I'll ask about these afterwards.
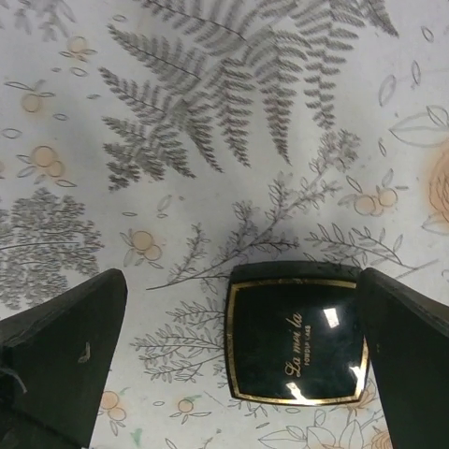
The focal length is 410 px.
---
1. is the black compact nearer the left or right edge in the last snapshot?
right
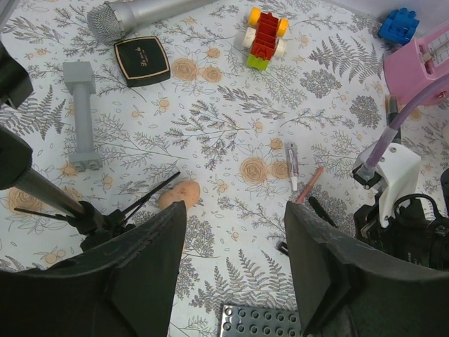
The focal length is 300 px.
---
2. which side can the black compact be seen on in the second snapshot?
left
